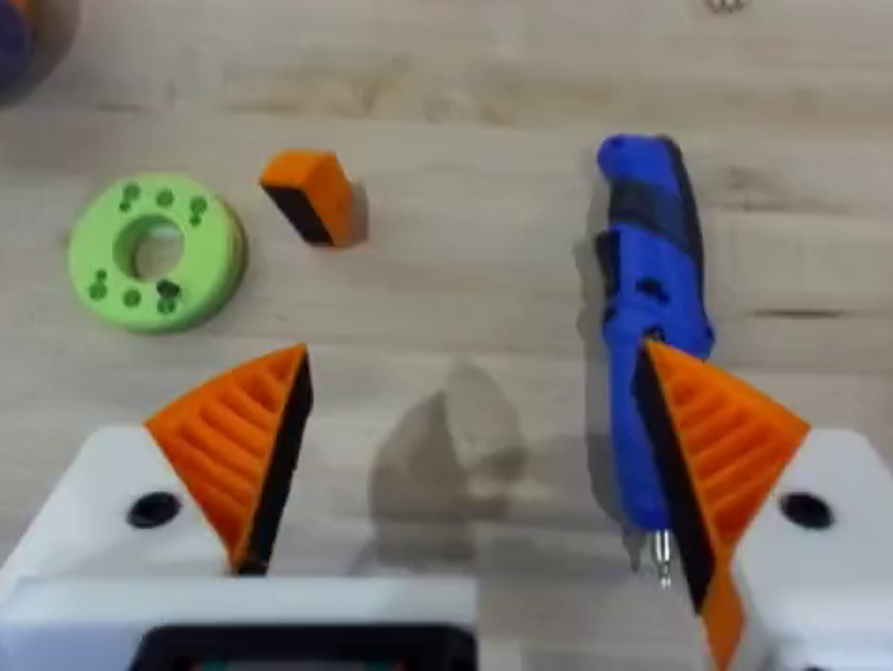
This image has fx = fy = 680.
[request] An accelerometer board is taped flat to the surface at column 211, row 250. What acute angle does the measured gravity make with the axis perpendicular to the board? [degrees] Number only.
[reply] 2
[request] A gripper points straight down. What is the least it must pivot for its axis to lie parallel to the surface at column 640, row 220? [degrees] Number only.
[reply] 73
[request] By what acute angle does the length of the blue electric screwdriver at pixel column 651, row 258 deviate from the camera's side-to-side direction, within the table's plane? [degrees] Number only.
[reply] 90
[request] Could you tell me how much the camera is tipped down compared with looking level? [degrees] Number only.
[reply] 78
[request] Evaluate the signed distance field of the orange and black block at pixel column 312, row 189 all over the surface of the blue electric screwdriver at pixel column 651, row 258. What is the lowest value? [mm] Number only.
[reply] 130
